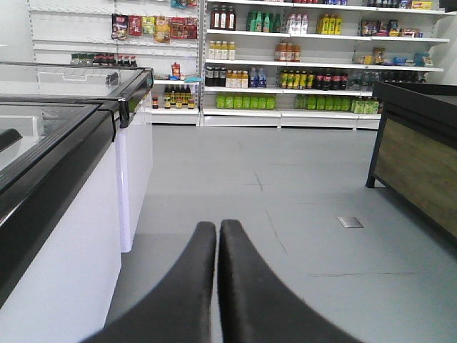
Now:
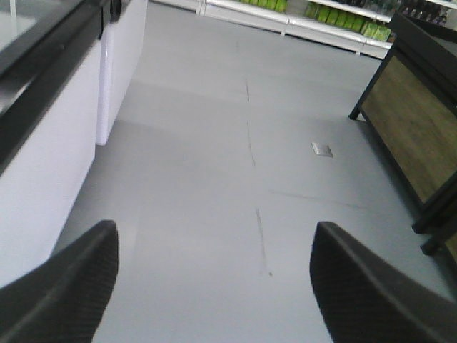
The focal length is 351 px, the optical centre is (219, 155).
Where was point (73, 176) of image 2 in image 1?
[101, 281]
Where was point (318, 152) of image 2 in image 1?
[346, 225]
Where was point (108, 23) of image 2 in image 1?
[119, 128]
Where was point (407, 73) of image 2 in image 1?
[407, 130]
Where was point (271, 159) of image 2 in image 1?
[300, 240]
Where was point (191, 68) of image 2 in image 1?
[200, 172]
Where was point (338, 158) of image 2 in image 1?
[368, 227]
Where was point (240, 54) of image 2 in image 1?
[244, 151]
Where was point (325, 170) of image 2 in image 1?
[359, 241]
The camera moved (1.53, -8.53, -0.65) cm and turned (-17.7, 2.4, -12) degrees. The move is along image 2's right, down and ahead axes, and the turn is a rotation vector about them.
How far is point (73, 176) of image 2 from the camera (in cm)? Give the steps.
In image 1: (101, 281)
Lens distortion: small
With the camera's turn undone = (101, 281) rotated by (17.7, -2.4, 12) degrees = (79, 142)
Disparity in y = 142 − 176 = -34 px
Pixels from centre = 142 − 155 = -13 px
Depth = (focal length × move down − pixels from centre × move ahead) ÷ disparity = (351 × (-8.53) − (-13) × (-0.65)) ÷ (-34) = (-2994.03 − 8.45) ÷ (-34) = -3002.48 ÷ (-34) = 88.3 cm
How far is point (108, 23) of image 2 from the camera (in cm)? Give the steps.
In image 1: (119, 128)
Lens distortion: small
With the camera's turn undone = (119, 128) rotated by (17.7, -2.4, 12) degrees = (114, -13)
Disparity in y = -13 − 23 = -36 px
Pixels from centre = -13 − 155 = -168 px
Depth = (focal length × move down − pixels from centre × move ahead) ÷ disparity = (351 × (-8.53) − (-168) × (-0.65)) ÷ (-36) = (-2994.03 − 109.2) ÷ (-36) = -3103.23 ÷ (-36) = 86.2 cm
